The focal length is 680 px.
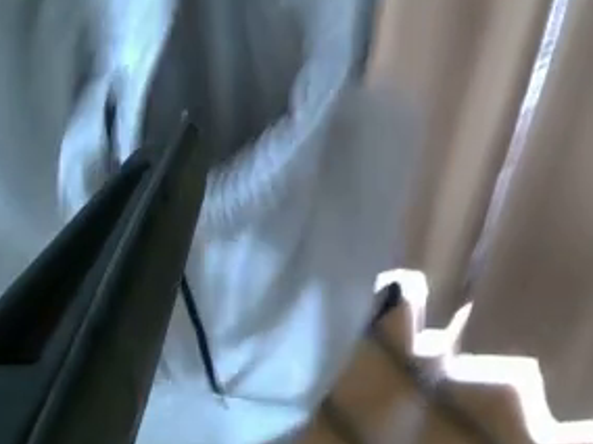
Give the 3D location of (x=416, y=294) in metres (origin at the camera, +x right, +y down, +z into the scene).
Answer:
(0.230, 0.138, 1.275)

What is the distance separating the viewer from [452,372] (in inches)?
48.02

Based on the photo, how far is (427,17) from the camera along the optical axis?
2.922 ft

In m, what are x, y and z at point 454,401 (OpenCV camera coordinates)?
(0.279, 0.316, 1.185)

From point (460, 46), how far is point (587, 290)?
1.263 ft

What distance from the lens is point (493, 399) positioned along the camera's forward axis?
1180 mm

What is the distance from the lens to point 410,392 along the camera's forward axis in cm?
120.7

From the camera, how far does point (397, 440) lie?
115.6 centimetres

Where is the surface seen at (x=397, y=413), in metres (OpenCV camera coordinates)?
(0.179, 0.333, 1.185)

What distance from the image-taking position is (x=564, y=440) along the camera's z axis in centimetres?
112.3

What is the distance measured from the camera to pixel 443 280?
1.168 meters

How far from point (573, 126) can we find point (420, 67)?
26.1 centimetres

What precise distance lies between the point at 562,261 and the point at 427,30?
37.2 cm

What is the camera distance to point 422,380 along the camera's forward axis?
121.8cm

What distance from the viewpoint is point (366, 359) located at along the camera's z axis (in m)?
1.256
